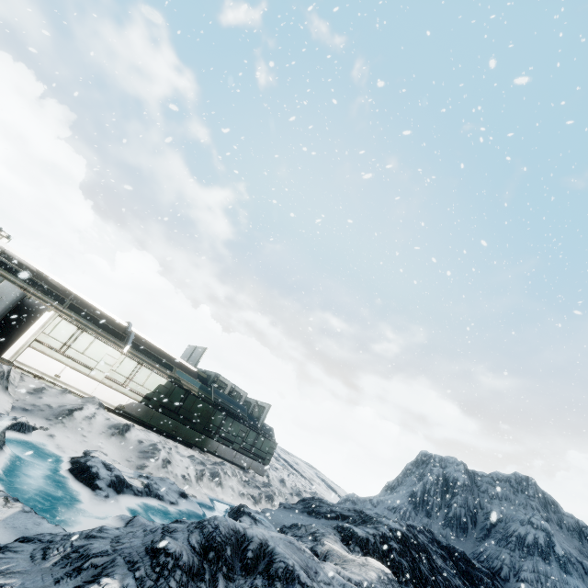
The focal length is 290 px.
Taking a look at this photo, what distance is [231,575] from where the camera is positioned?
3941 mm

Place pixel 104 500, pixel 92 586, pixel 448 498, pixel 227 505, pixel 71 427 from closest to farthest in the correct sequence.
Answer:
1. pixel 92 586
2. pixel 104 500
3. pixel 71 427
4. pixel 227 505
5. pixel 448 498

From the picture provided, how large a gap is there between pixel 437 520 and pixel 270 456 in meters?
17.7

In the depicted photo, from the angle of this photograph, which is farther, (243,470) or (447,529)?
(447,529)

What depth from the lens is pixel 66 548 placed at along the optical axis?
3783 mm

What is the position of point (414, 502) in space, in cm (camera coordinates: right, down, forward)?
(1196, 2059, 2909)

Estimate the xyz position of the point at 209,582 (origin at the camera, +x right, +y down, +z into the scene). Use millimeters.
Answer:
(-1067, 3655, 3730)

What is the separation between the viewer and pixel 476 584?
17969mm

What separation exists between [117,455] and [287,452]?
53671 mm

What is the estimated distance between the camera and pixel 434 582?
40.2 feet

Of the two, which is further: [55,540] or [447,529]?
[447,529]

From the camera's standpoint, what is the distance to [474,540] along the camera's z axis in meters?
25.4

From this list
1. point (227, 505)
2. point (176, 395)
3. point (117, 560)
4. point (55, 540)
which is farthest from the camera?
point (176, 395)

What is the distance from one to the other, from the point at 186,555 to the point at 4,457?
6266 mm

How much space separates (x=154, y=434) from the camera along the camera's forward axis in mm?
17109

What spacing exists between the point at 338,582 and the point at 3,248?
20.2 meters

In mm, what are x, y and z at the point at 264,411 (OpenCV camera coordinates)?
(-2452, 9619, 24141)

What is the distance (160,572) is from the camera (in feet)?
11.6

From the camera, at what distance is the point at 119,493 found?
26.5 feet

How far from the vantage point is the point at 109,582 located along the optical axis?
3.26 metres

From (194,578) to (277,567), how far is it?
1.23m

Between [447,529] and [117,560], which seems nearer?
[117,560]

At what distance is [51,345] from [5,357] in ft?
5.45
